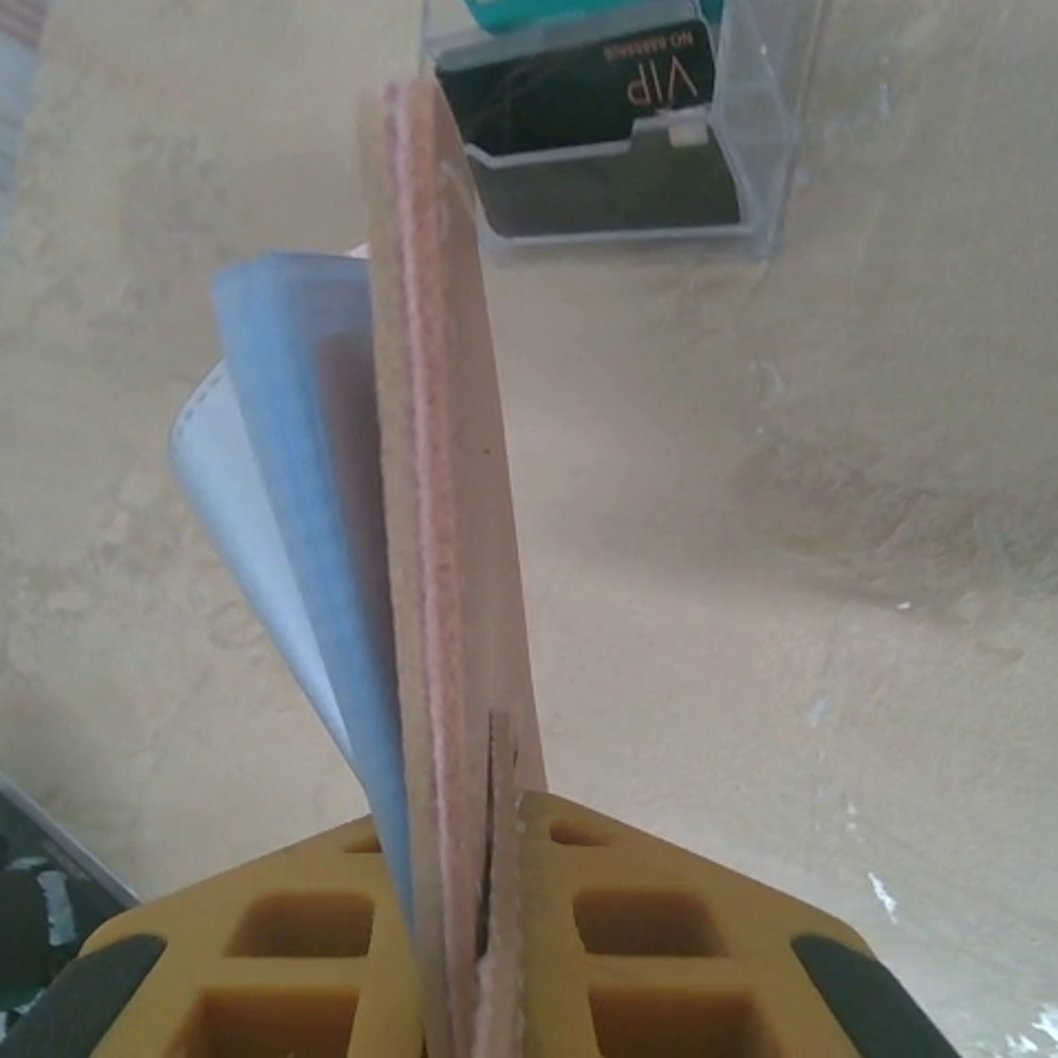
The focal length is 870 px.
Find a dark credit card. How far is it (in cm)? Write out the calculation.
Position in the image: (563, 98)
Edges: (575, 48), (588, 144)
Size in pixels = sqrt((588 - 575)^2 + (144 - 48)^2) = 97 px
Actual size: about 2.5 cm
Depth = focal length * actual size / size in pixels = 870 * 2.5 / 97 = 22.4 cm
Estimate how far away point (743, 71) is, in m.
0.216
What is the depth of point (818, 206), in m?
0.236
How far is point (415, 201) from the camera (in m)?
0.050
